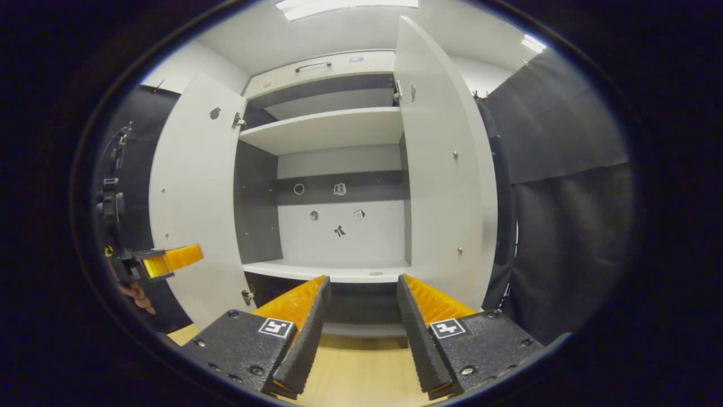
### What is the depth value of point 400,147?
39 centimetres

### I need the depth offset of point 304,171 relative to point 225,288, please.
21 centimetres

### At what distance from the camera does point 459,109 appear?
8 centimetres

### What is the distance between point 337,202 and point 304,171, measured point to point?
12 centimetres

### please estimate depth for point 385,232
42 centimetres

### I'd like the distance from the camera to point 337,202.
43 centimetres

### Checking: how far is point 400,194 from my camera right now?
41 centimetres

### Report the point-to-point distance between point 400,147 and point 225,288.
49 centimetres

